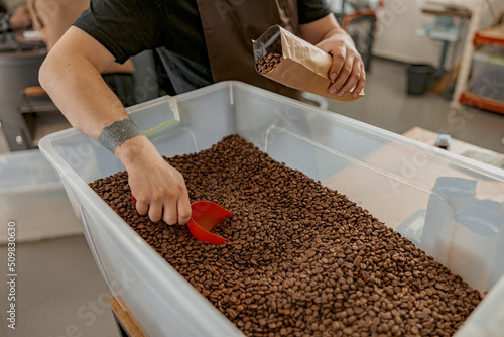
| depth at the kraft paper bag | 83.6 cm. |
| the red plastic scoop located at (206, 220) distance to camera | 87.9 cm. |
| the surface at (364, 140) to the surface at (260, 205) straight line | 22.2 cm. |
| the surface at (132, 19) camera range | 90.3 cm. |
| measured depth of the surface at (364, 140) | 90.5 cm. |
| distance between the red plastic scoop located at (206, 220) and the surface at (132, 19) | 38.4 cm. |
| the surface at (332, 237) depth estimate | 83.4 cm. |
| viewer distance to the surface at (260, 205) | 92.8 cm. |
